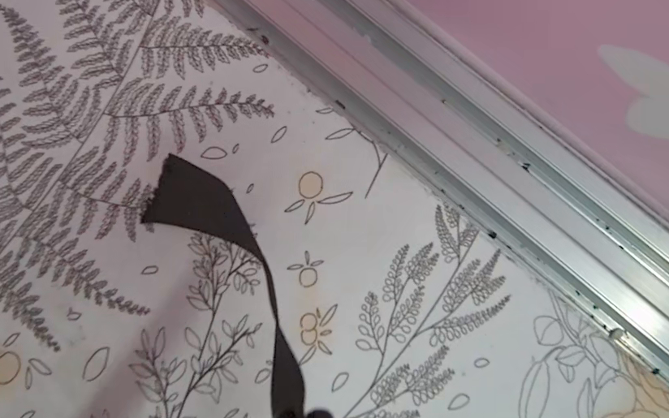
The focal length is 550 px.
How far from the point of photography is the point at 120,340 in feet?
0.562

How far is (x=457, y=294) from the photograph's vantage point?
0.182 metres

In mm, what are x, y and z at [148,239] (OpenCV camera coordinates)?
(-60, 8, 175)

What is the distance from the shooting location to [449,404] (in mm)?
179

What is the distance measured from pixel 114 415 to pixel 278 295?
2.31 inches

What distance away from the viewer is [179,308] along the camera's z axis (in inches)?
6.84

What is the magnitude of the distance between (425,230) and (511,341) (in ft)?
0.135

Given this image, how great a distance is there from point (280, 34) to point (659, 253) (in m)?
0.154

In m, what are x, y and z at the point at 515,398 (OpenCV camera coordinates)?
(0.055, 0.053, 0.181)

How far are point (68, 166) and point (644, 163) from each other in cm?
20.2

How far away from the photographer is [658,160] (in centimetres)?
20.0

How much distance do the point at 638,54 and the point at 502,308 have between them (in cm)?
8.3

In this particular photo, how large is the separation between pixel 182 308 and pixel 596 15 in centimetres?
15.0

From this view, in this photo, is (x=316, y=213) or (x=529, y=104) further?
(x=529, y=104)

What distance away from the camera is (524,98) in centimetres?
20.7

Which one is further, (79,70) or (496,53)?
(496,53)

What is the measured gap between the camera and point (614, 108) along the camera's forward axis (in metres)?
0.191

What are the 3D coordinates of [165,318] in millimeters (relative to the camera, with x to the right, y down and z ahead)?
(-53, 31, 173)

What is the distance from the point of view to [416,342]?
0.589 feet

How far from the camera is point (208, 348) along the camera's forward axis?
0.174 meters
